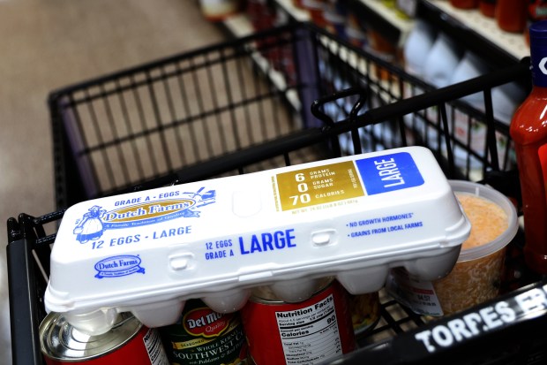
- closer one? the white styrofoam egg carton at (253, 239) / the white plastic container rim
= white styrofoam egg carton
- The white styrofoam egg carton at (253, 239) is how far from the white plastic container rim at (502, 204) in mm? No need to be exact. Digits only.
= 233
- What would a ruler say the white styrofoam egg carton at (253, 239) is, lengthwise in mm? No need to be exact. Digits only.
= 277
